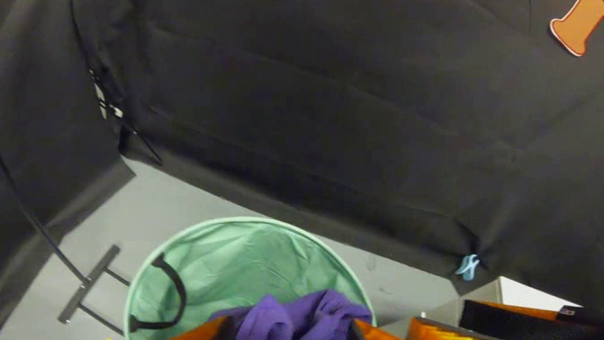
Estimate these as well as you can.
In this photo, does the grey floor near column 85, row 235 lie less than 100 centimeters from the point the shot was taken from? Yes.
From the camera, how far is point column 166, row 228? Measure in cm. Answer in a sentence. Point column 166, row 228 appears at a camera distance of 69.2 centimeters.
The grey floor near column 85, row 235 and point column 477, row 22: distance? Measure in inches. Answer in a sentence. Between the grey floor near column 85, row 235 and point column 477, row 22, the distance is 42.9 inches.
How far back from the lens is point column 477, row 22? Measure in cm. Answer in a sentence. Point column 477, row 22 has a depth from the camera of 45.0 centimeters.
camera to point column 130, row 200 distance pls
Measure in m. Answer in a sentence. The distance between the lens and point column 130, row 200 is 0.713 meters.
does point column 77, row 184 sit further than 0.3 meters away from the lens Yes.
